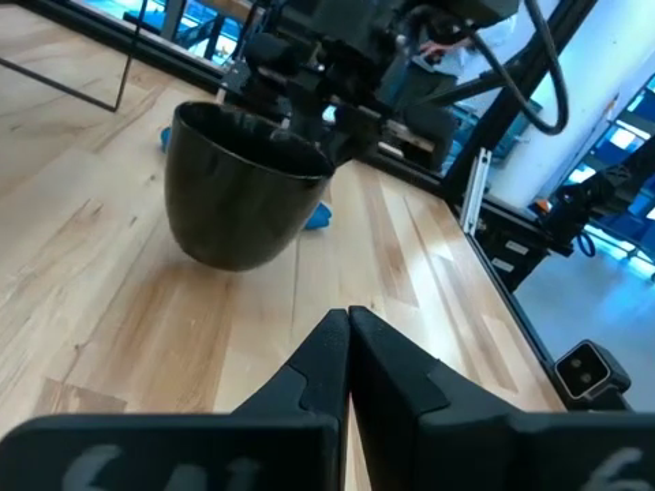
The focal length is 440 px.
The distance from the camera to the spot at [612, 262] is 4.234 m.
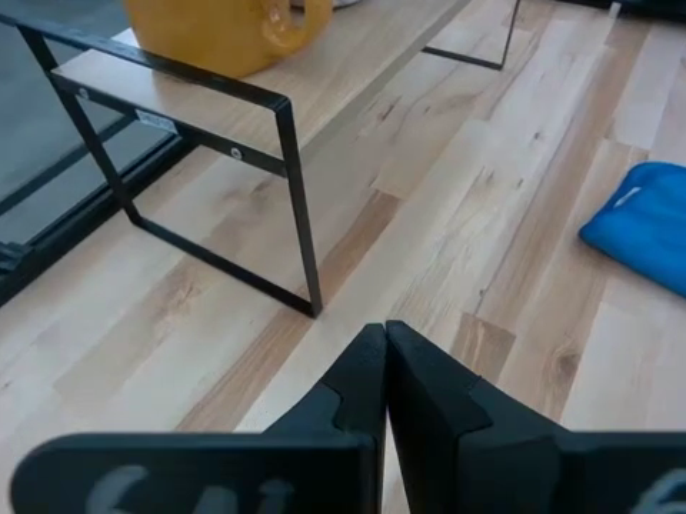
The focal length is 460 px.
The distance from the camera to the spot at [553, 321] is 0.340 m.
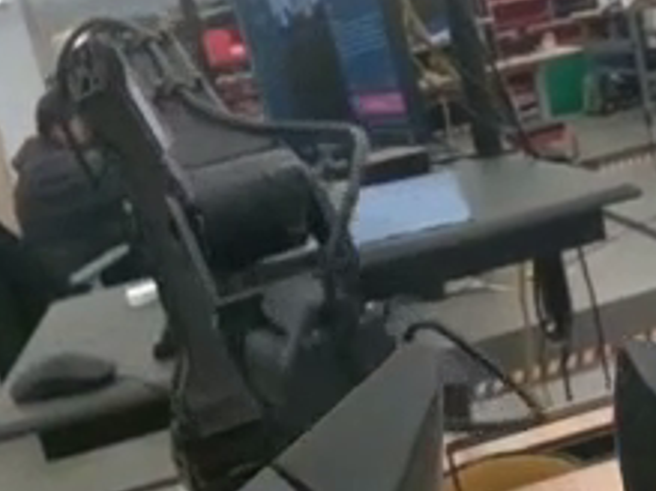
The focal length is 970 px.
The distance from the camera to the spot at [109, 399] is 1.071 m.
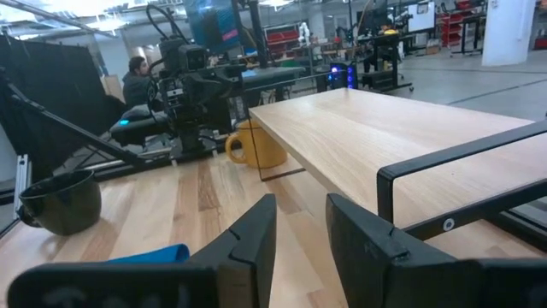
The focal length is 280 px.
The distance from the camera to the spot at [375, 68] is 4.632 m.
